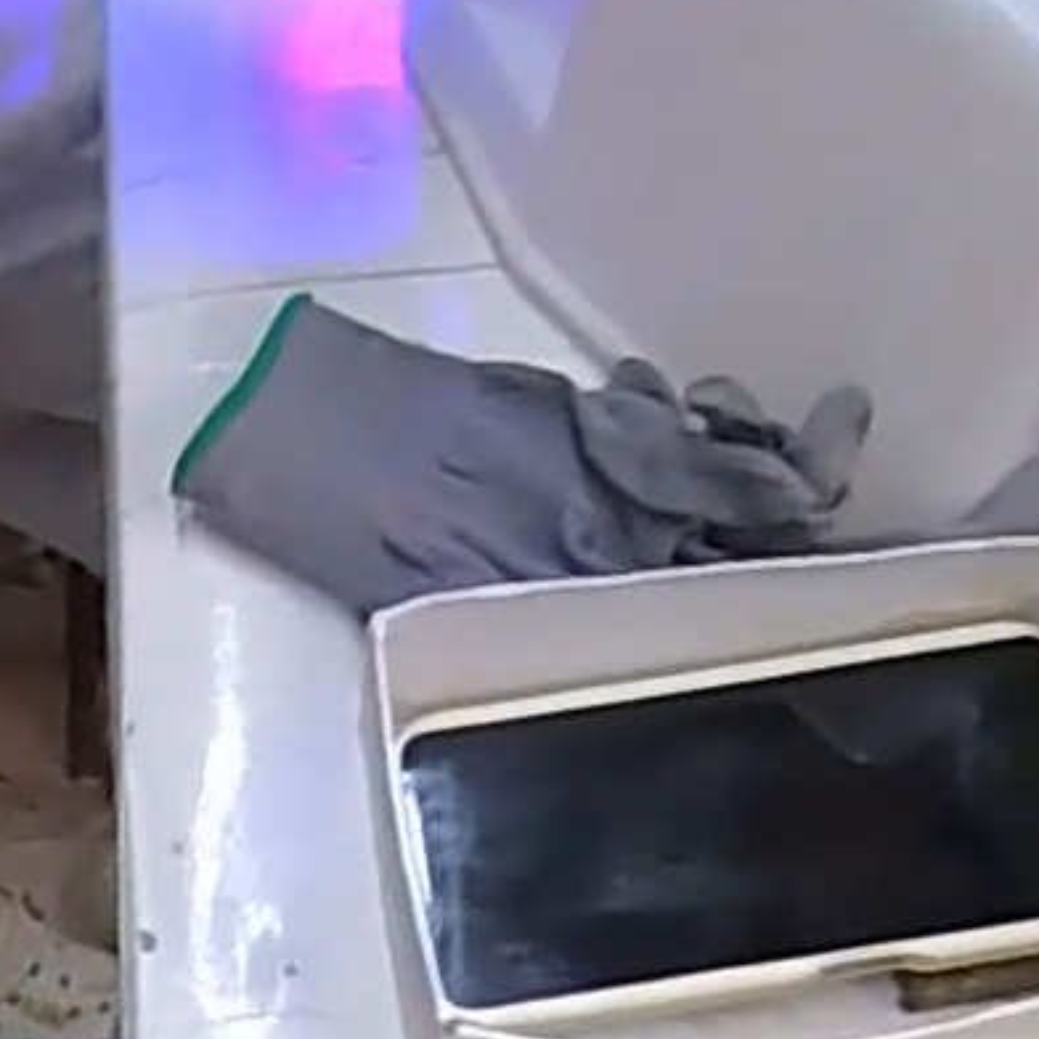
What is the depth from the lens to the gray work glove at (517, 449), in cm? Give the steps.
Opposite edges: (196, 436), (829, 541)
Physical span parallel to the image plane ≈ 15.9 cm
Span in the image = √((829 - 196)² + (541 - 436)²) = 642 px
Focal length ≈ 1890 px
Distance = focal length · physical span / span in the image = 1890 · 15.9 / 642 = 46.8 cm
